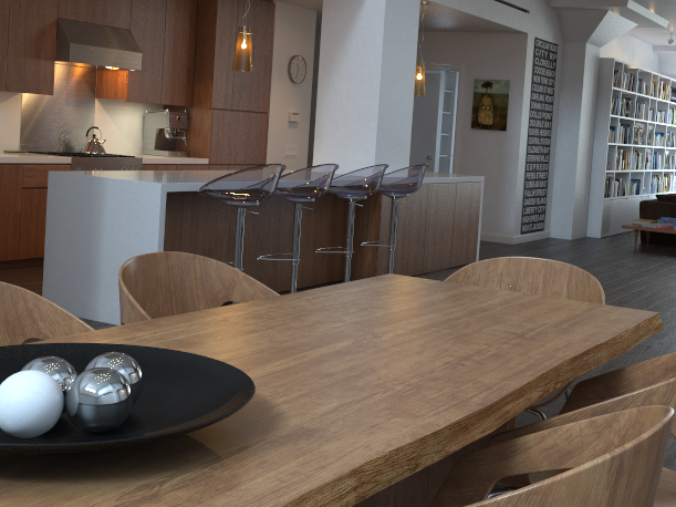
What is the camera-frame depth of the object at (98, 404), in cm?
151.1
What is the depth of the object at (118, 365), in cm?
161.2
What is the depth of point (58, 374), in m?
1.526
